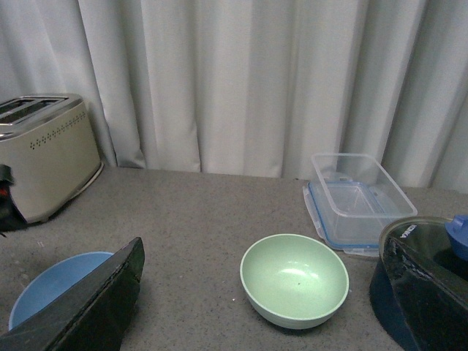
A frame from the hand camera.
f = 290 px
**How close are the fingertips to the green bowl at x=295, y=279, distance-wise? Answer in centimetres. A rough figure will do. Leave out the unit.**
35

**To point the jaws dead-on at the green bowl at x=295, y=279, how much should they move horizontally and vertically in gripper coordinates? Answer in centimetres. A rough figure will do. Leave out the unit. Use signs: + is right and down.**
[8, 26]

